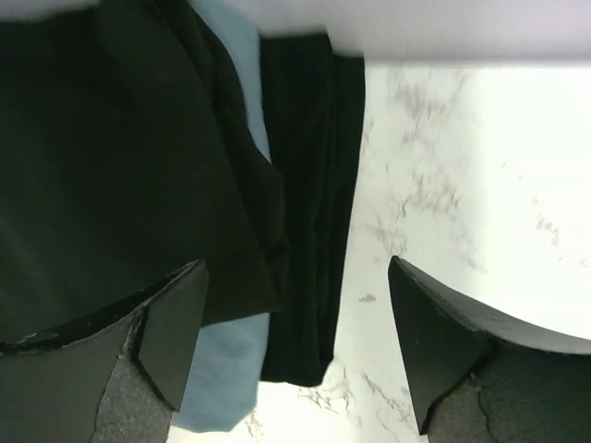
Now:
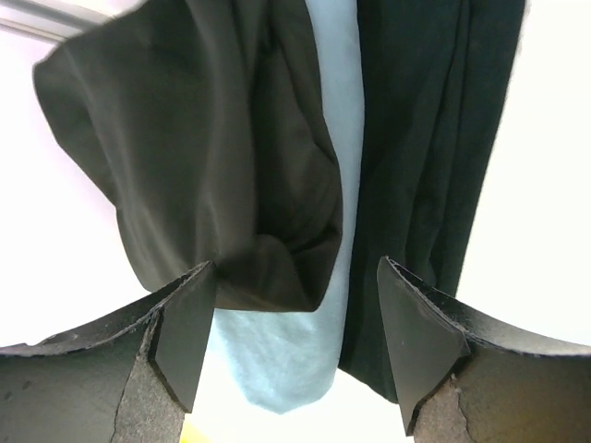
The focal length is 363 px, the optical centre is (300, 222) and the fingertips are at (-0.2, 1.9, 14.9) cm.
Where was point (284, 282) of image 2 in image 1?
[260, 285]
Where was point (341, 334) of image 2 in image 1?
[265, 346]
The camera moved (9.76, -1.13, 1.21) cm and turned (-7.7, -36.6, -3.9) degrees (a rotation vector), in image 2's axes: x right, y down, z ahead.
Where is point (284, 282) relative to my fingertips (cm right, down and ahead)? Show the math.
Same point in image 1: (260, 285)
Lens distortion: small
With the camera's turn undone = (260, 285) rotated by (7.7, 36.6, 3.9) degrees = (508, 245)
Parallax in x = 508 - 284 = 224 px
Pixels from centre = 508 - 300 = 208 px
Depth = (focal length * move right - pixels from centre * move ahead) / parallax = (363 * 9.76 - 208 * 1.21) / 224 = (3542.88 - 251.68) / 224 = 3291.2 / 224 = 14.7 cm
Right of the camera = (x - centre x) * depth / focal length = (284 - 300) * 14.7 / 363 = -0.6 cm
Down from the camera = (y - centre y) * depth / focal length = (282 - 222) * 14.7 / 363 = 2.4 cm
From the fingertips = (right, down, depth) - fingertips = (-0.6, 2.4, 14.7) - (-0.2, 1.9, 14.9) = (-0.4, 0.5, -0.2) cm
Between the fingers? yes
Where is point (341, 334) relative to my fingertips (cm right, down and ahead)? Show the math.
Same point in image 1: (265, 346)
Lens distortion: small
With the camera's turn undone = (265, 346) rotated by (7.7, 36.6, 3.9) degrees = (507, 312)
Parallax in x = 507 - 341 = 166 px
Pixels from centre = 507 - 300 = 207 px
Depth = (focal length * move right - pixels from centre * move ahead) / parallax = (363 * 9.76 - 207 * 1.21) / 166 = (3542.88 - 250.47) / 166 = 3292.41 / 166 = 19.8 cm
Right of the camera = (x - centre x) * depth / focal length = (341 - 300) * 19.8 / 363 = 2.2 cm
Down from the camera = (y - centre y) * depth / focal length = (334 - 222) * 19.8 / 363 = 6.1 cm
From the fingertips = (right, down, depth) - fingertips = (2.2, 6.1, 19.8) - (-0.2, 1.9, 14.9) = (2.4, 4.2, 4.9) cm
Between the fingers? no
